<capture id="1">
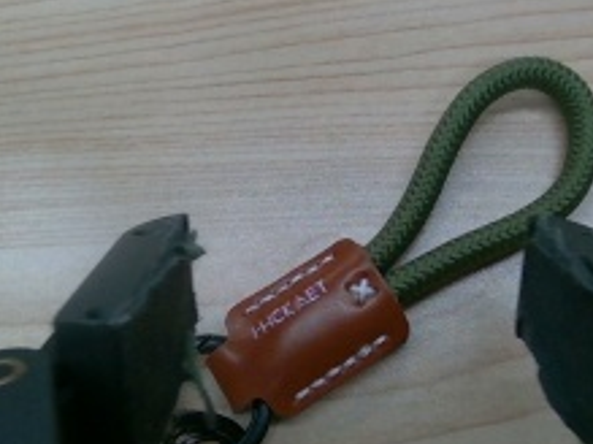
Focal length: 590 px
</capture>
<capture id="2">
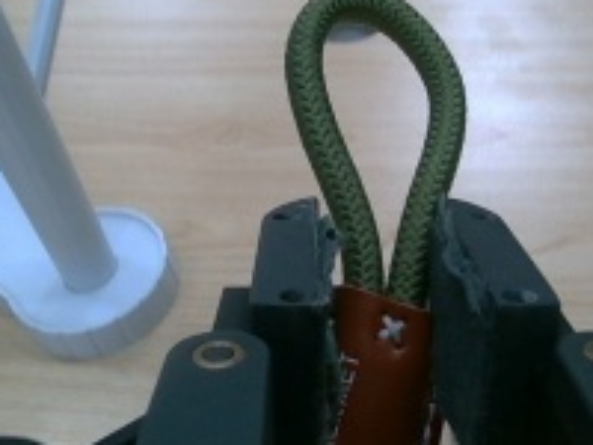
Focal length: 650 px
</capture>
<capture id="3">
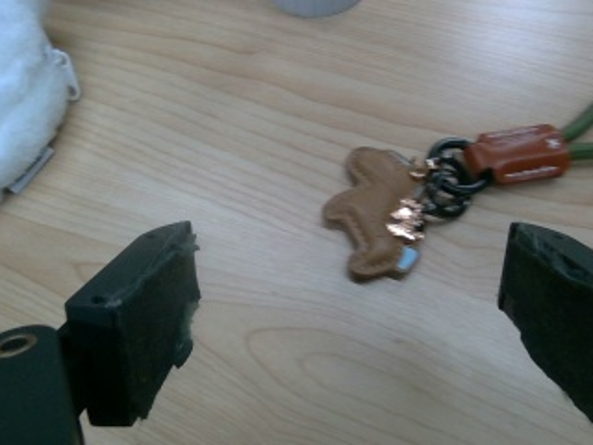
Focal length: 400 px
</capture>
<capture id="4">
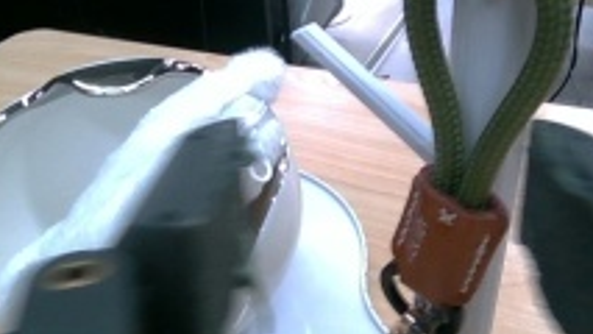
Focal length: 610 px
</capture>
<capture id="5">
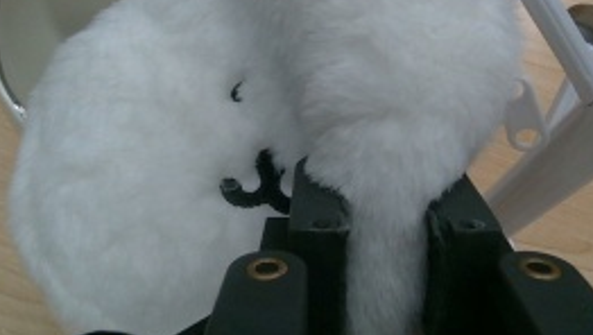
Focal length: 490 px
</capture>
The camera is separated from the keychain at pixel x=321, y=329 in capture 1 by 11.6 centimeters.
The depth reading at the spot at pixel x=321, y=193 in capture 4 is 34.5 centimeters.
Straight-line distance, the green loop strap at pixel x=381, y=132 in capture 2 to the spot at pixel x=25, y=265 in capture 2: 16.0 centimeters.
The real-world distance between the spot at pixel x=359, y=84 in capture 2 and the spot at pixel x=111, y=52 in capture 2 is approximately 14.5 centimeters.
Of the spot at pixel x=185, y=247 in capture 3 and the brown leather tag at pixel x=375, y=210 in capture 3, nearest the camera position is the spot at pixel x=185, y=247 in capture 3.
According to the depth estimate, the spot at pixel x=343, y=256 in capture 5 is 7.7 centimeters from the camera.
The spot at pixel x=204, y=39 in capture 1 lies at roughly 15.4 centimeters from the camera.
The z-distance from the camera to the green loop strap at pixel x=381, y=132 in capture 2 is 29.5 centimeters.
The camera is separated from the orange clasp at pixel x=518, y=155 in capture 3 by 15.7 centimeters.
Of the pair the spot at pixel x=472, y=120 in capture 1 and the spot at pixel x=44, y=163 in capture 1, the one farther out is the spot at pixel x=44, y=163 in capture 1.
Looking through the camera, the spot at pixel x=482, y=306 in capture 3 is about 14.6 centimeters away.
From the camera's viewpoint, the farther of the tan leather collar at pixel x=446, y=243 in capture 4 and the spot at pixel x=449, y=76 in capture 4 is the tan leather collar at pixel x=446, y=243 in capture 4.
